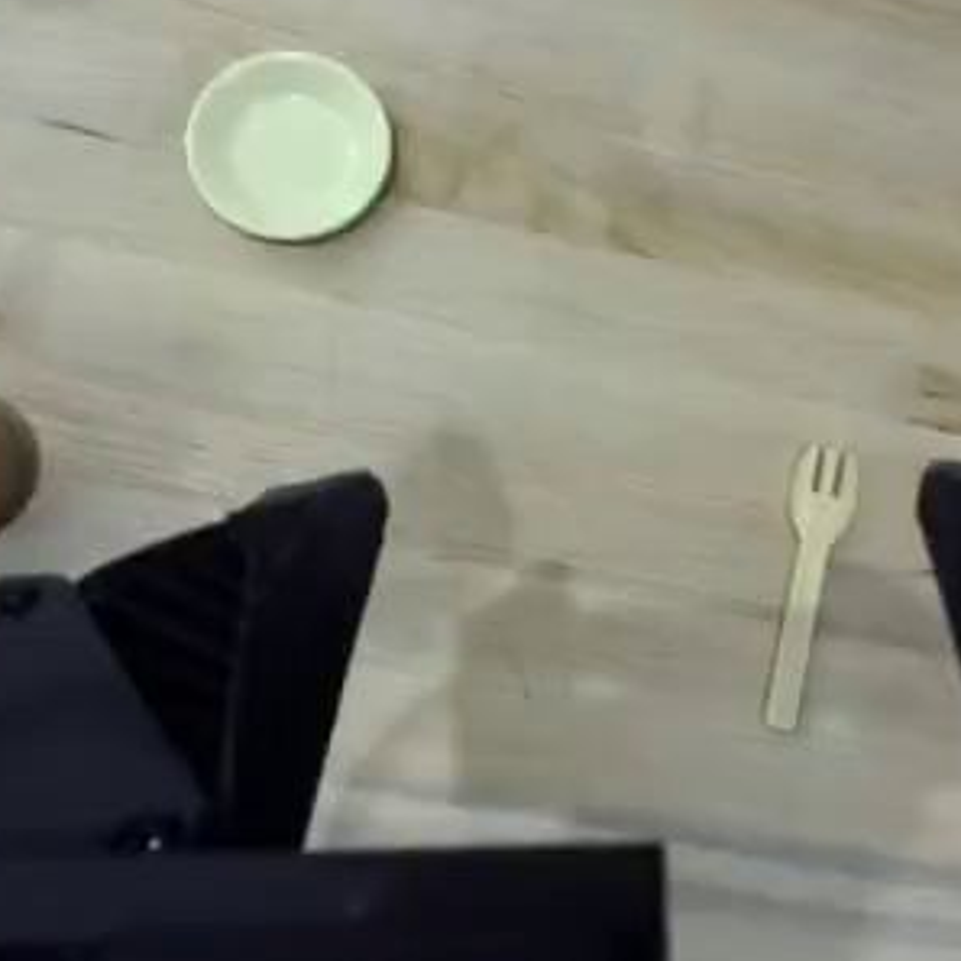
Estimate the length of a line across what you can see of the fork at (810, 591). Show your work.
Actual span ≈ 11.5 cm
Edge pixels: (794, 734), (827, 444)
Span in the image = √((827 - 794)² + (734 - 444)²) = 292 px
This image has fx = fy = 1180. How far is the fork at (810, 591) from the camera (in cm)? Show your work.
Depth = focal length · actual span / span in the image = 1180 · 11.5 / 292 = 46.5 cm
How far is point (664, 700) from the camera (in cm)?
45.6
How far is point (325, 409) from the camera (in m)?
0.461
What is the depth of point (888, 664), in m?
0.470
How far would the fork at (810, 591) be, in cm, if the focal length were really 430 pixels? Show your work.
Depth = focal length · actual span / span in the image = 430 · 11.5 / 292 = 16.9 cm
